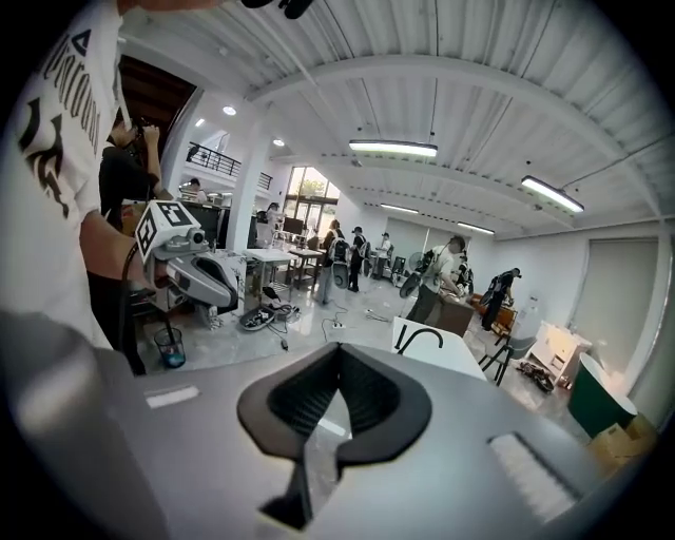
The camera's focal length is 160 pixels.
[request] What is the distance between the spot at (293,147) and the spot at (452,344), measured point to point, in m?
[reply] They're about 3.599m apart.
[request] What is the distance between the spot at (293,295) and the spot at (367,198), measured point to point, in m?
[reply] They're about 3.492m apart.
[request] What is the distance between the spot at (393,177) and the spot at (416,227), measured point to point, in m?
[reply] They're about 2.004m apart.
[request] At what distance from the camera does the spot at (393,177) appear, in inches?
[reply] Somewhere near 130.4in.
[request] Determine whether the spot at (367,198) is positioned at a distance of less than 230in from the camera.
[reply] yes
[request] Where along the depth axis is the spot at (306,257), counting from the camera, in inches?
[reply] Roughly 125.1in.
